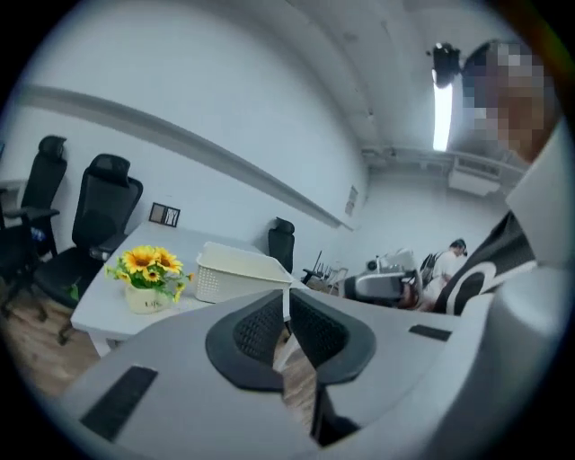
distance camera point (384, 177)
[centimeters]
271 cm.

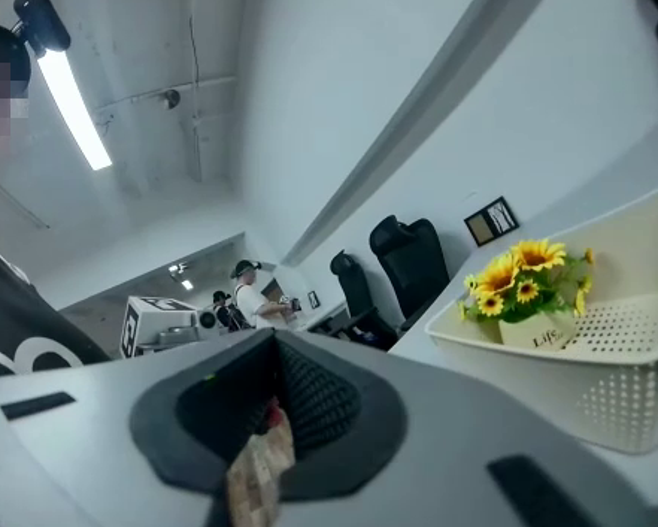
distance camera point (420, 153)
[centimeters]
103 cm.

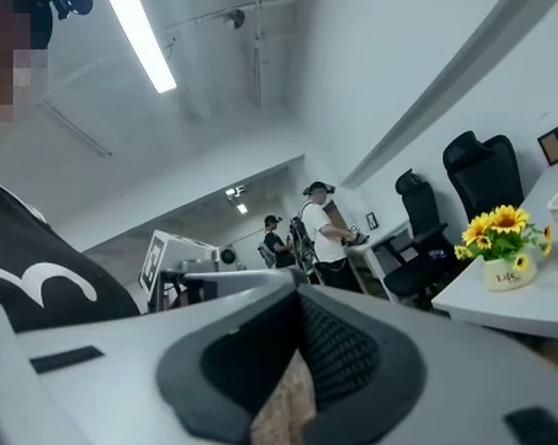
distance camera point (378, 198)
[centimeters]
223 cm.

